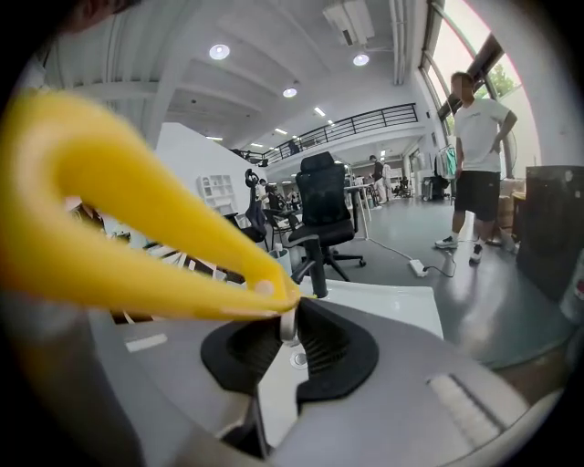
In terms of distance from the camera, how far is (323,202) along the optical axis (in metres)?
1.32

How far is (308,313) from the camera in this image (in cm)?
8.4

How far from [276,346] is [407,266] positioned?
1.44 meters

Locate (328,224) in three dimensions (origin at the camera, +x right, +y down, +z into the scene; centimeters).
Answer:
(30.9, -4.0, 125.0)

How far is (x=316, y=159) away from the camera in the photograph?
4.262ft

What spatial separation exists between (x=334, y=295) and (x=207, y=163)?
4.35 m

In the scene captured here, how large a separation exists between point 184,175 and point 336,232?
3600 millimetres

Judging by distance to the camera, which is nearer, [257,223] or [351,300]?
[351,300]

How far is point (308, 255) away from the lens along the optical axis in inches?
13.73

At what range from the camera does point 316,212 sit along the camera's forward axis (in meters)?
1.37

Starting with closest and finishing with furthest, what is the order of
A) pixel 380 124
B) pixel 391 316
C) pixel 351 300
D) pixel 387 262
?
pixel 391 316, pixel 351 300, pixel 387 262, pixel 380 124

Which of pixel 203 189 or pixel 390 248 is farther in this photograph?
pixel 203 189

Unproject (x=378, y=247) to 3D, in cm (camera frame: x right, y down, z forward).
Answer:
(102.5, 23.0, 154.9)

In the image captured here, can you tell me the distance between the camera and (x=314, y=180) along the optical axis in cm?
132.6

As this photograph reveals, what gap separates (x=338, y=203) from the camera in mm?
1269

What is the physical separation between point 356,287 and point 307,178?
1.21m

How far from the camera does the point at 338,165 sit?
1218mm
